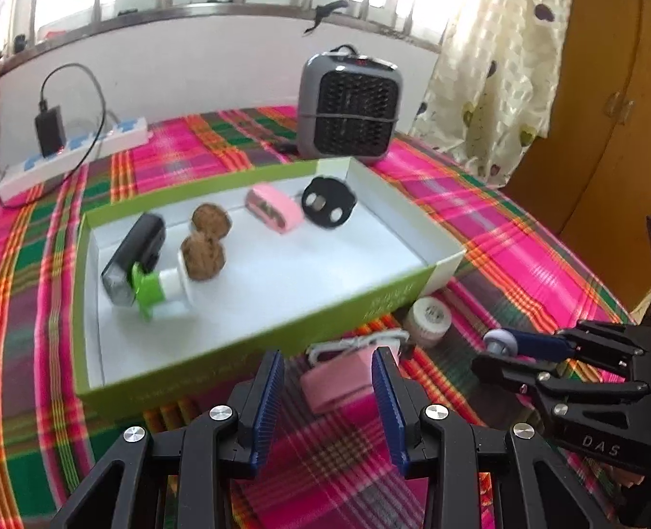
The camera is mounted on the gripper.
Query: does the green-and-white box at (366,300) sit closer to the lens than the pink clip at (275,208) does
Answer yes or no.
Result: Yes.
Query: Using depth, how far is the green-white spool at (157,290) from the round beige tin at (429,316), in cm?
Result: 15.5
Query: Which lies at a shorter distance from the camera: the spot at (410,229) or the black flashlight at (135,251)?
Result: black flashlight at (135,251)
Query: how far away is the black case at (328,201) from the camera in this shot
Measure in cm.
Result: 23.2
